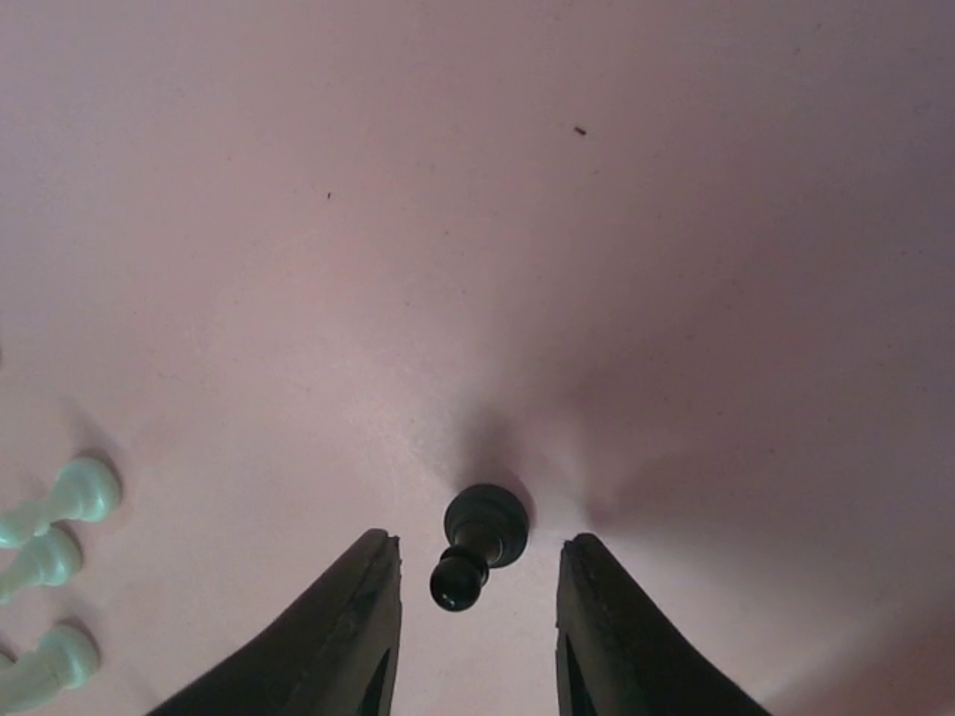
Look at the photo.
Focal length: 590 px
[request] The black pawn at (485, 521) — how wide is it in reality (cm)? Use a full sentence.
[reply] Width-wise, the black pawn at (485, 521) comes in at 1.3 cm.
